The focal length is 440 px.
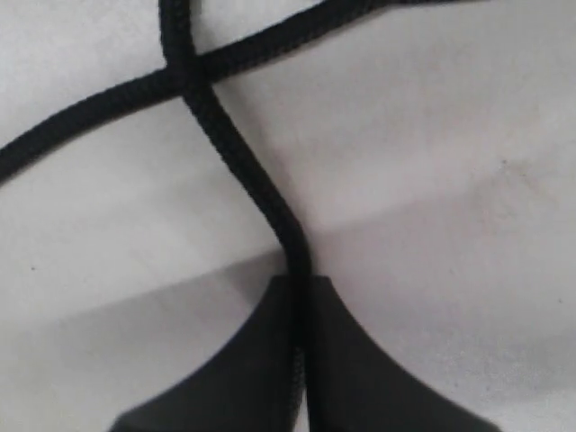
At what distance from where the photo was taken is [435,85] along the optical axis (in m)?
0.113

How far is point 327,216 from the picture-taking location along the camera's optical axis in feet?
0.401

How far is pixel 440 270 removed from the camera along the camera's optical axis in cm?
12.9

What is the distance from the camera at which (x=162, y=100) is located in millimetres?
109

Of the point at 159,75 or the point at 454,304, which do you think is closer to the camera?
the point at 159,75

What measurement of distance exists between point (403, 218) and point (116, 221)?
7.8 cm

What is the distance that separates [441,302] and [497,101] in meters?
0.059

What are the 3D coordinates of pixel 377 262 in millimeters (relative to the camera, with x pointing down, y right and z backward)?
(19, 26, -127)

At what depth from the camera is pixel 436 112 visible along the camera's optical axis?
11.5 cm

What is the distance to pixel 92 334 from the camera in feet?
0.429

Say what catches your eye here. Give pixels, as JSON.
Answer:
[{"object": "thin matte black cord", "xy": [236, 157]}]

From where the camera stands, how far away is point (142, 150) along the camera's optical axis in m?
0.115

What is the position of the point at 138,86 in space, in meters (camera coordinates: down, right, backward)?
(-0.026, -0.035, -0.106)

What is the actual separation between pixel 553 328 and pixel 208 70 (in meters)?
0.126

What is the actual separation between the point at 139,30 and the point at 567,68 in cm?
10.6

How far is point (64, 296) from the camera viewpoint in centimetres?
12.7

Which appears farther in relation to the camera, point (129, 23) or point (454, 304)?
point (454, 304)
